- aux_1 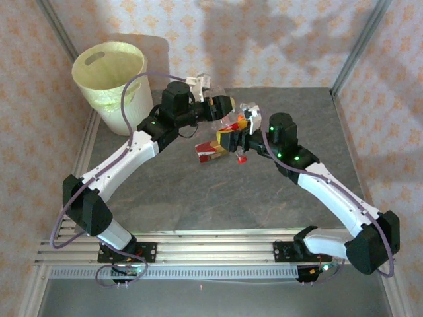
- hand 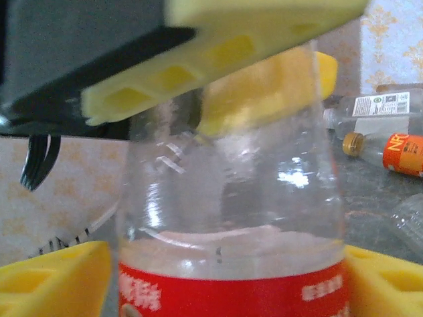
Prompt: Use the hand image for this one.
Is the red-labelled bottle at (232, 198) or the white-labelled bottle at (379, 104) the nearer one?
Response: red-labelled bottle

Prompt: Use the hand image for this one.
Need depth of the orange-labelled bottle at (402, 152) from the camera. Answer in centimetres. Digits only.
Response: 37.2

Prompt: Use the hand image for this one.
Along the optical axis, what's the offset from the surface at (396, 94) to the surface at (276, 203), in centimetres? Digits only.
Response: -39.1

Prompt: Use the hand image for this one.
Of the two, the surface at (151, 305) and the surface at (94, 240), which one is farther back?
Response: surface at (94, 240)

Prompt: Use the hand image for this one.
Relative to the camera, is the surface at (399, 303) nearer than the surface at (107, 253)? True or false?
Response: True

